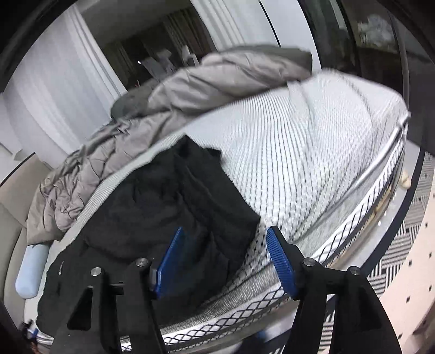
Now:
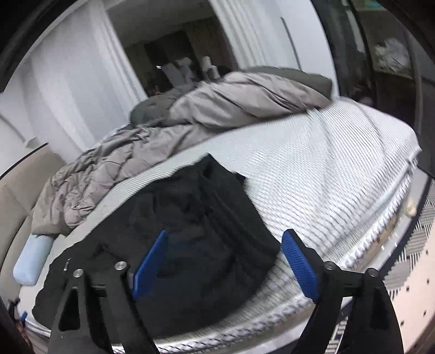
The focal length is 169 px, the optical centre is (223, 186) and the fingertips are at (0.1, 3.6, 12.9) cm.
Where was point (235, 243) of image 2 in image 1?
[209, 219]
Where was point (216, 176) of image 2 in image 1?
[190, 154]
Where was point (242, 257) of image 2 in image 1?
[217, 234]
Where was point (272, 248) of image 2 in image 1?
[250, 220]
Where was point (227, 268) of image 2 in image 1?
[202, 248]
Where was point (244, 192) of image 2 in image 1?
[220, 167]
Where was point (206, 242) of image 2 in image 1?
[179, 222]
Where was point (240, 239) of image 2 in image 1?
[215, 215]
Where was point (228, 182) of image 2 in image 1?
[204, 160]
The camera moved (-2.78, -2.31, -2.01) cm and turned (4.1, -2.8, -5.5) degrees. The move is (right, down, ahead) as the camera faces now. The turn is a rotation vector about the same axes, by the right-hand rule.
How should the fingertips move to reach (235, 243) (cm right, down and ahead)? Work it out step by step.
Same point in image 1: (209, 219)
Lens distortion: small
Corrected for the turn = (209, 219) rotated by (-4.1, 2.8, 5.5) degrees = (213, 230)
Shift in x = 213 - 235 = -22 px
Pixels from centre = 213 - 223 = -10 px
Depth = (focal length * move right - pixels from centre * move ahead) / shift = (169 * (-2.78) - (-10) * (-2.01)) / (-22) = (-469.82 - 20.1) / (-22) = -489.92 / (-22) = 22.3 cm
Right of the camera ≈ 1.5 cm
Down from the camera ≈ 7.8 cm
From the fingertips = (right, down, depth) - fingertips = (1.5, 7.8, 22.3) - (0.1, 3.6, 12.9) = (1.4, 4.2, 9.4) cm
Between the fingers? no
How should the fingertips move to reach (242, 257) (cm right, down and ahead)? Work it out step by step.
Same point in image 1: (217, 234)
Lens distortion: too large to triangulate
Estimated depth ≈ 19.8 cm
Right of the camera ≈ 2.4 cm
Down from the camera ≈ 8.9 cm
From the fingertips = (right, down, depth) - fingertips = (2.4, 8.9, 19.8) - (0.1, 3.6, 12.9) = (2.3, 5.3, 6.9) cm
Between the fingers? no
